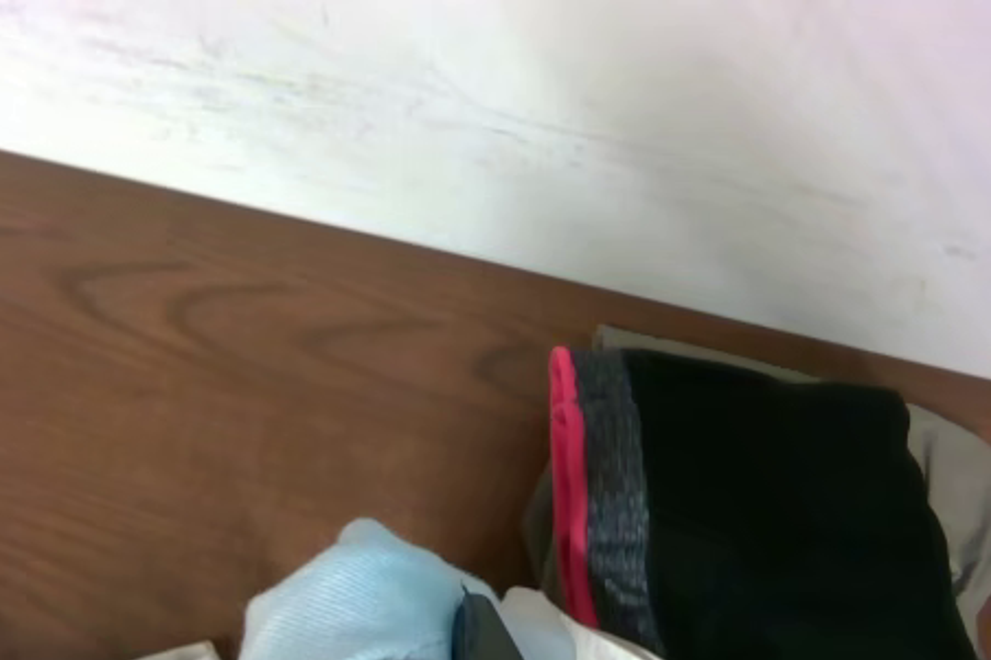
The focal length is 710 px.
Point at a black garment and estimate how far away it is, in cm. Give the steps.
Location: (801, 599)
Endpoints: (588, 527), (944, 551)
Span in pixels = √((944 − 588)² + (551 − 527)²) = 357 px
Physical span ≈ 22.3 cm
Distance from the camera = focal length × physical span ÷ span in pixels = 710 × 22.3 ÷ 357 = 44.4 cm
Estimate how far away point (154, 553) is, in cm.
48.2
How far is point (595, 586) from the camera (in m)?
0.423
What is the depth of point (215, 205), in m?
0.597
